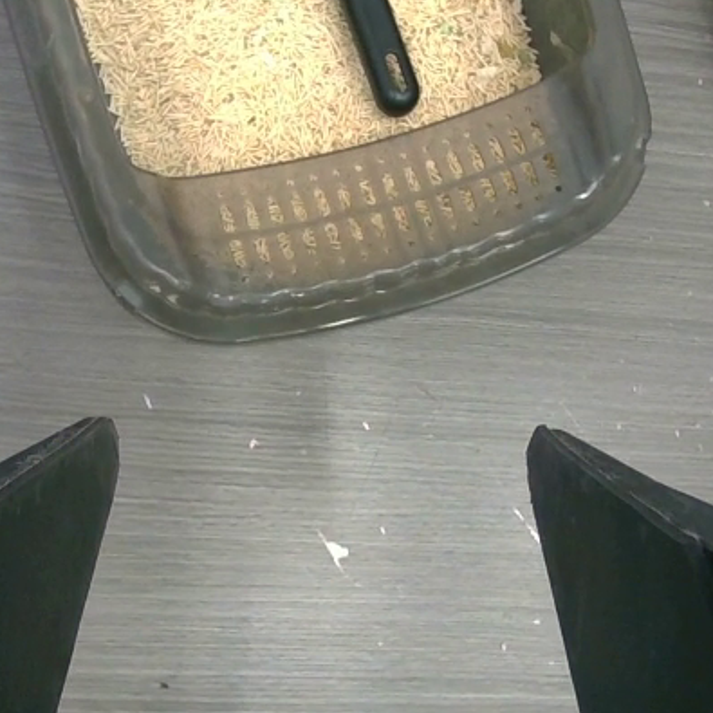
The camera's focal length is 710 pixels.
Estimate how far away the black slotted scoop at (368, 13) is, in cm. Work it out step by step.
Physical size ~ 2.1 cm
Opposite edges: (348, 20), (391, 6)
Apparent size = sqrt((391 - 348)**2 + (20 - 6)**2) = 45 px
Depth = focal length * physical size / apparent size = 710 * 2.1 / 45 = 33.1 cm
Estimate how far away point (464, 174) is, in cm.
29.8
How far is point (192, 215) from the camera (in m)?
0.283
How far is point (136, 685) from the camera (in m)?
0.343
